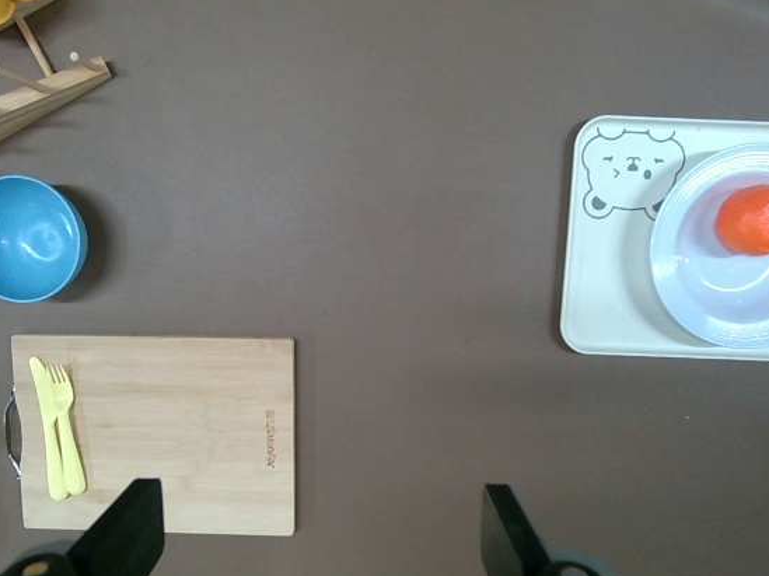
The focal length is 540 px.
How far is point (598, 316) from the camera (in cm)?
62.0
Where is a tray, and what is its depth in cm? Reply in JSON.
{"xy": [631, 159], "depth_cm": 60.4}
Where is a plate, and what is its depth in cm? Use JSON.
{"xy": [731, 299], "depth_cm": 61.6}
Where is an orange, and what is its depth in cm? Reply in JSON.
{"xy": [759, 219], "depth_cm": 55.0}
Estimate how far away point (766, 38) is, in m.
0.590
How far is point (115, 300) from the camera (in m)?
0.632
